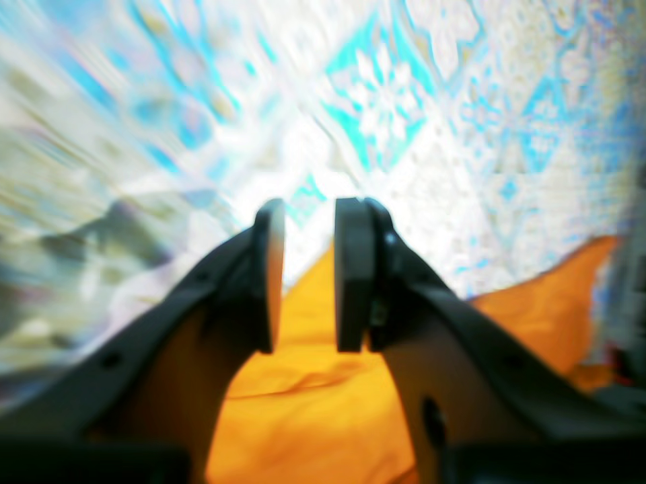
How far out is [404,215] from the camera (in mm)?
275

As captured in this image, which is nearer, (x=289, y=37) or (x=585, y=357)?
(x=289, y=37)

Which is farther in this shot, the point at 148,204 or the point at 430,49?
the point at 430,49

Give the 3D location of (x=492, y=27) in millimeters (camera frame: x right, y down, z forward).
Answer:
(144, -183, 311)

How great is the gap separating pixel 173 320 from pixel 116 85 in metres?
0.13

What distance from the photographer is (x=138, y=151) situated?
16.1cm

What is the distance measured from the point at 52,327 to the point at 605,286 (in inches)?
25.41

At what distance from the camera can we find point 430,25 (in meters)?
0.27

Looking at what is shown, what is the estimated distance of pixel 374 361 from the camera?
0.855 feet

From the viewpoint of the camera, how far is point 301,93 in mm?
207

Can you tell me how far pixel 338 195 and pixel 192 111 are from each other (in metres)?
0.10

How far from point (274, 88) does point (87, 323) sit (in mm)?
145

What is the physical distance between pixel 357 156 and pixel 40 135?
165 mm

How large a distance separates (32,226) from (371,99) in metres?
0.20

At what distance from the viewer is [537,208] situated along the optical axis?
399 mm

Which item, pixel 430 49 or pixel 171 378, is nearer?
pixel 171 378

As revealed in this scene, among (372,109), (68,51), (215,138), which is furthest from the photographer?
(372,109)

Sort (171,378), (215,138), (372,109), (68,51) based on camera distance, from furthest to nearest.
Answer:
(372,109) → (215,138) → (68,51) → (171,378)

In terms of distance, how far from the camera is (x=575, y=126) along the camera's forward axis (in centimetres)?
43.0

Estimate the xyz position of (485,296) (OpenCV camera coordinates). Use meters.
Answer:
(0.156, 0.053, 0.350)

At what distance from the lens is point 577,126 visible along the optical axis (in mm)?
432

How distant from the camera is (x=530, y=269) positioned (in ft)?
1.32

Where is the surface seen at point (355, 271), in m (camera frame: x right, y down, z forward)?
(0.008, 0.007, 0.089)
